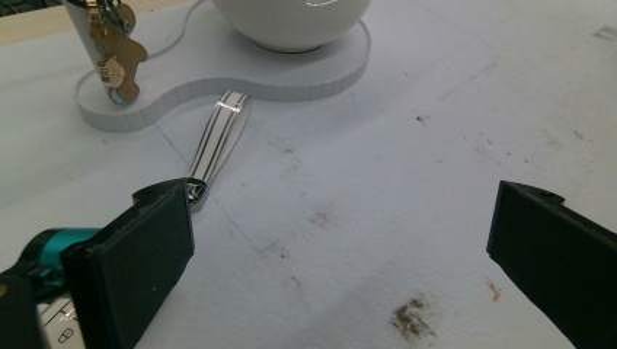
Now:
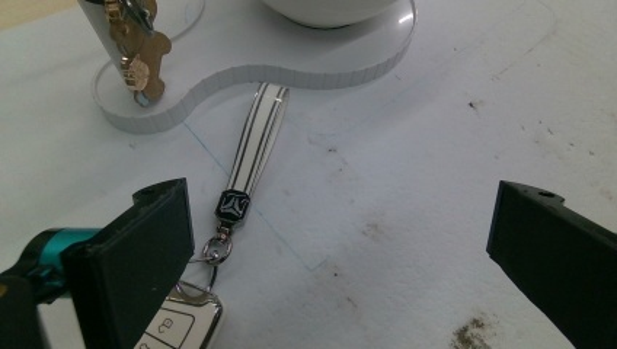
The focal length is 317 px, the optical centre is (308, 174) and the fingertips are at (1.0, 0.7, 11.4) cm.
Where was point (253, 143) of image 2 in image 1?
[213, 139]
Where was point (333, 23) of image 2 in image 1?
[296, 47]
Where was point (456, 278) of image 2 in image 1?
[398, 263]
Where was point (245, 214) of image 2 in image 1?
[200, 200]
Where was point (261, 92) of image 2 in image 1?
[224, 97]
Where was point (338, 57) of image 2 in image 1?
[298, 74]
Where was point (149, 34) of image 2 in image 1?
[125, 37]
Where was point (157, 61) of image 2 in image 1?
[133, 67]
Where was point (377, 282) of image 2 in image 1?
[322, 264]
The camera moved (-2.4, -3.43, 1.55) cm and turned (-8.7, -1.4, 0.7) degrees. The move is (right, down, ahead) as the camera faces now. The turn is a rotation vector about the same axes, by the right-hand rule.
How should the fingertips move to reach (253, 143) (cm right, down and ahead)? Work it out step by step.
Same point in image 1: (213, 139)
Lens distortion: small
Corrected for the turn = (213, 139) rotated by (8.7, 1.4, -0.7) degrees = (218, 91)
Shift in y = 91 - 143 = -52 px
Pixels from centre = 91 - 174 = -83 px
Depth = (focal length * move down - pixels from centre * move ahead) / shift = (317 * (-3.43) - (-83) * 1.55) / (-52) = (-1087.31 - (-128.65)) / (-52) = -958.66 / (-52) = 18.4 cm
Right of the camera = (x - centre x) * depth / focal length = (253 - 308) * 18.4 / 317 = -3.2 cm
Down from the camera = (y - centre y) * depth / focal length = (143 - 174) * 18.4 / 317 = -1.8 cm
From the fingertips = (right, down, depth) - fingertips = (-3.2, -1.8, 18.4) - (1.0, 0.7, 11.4) = (-4.2, -2.5, 7.0) cm
Between the fingers? no
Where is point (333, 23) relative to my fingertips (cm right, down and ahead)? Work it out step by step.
Same point in image 1: (296, 47)
Lens distortion: small
Corrected for the turn = (296, 47) rotated by (8.7, 1.4, -0.7) degrees = (301, -13)
Shift in y = -13 - 23 = -36 px
Pixels from centre = -13 - 174 = -187 px
Depth = (focal length * move down - pixels from centre * move ahead) / shift = (317 * (-3.43) - (-187) * 1.55) / (-36) = (-1087.31 - (-289.85)) / (-36) = -797.46 / (-36) = 22.2 cm
Right of the camera = (x - centre x) * depth / focal length = (333 - 308) * 22.2 / 317 = 1.8 cm
Down from the camera = (y - centre y) * depth / focal length = (23 - 174) * 22.2 / 317 = -10.6 cm
From the fingertips = (right, down, depth) - fingertips = (1.8, -10.6, 22.2) - (1.0, 0.7, 11.4) = (0.8, -11.3, 10.8) cm
Between the fingers? no
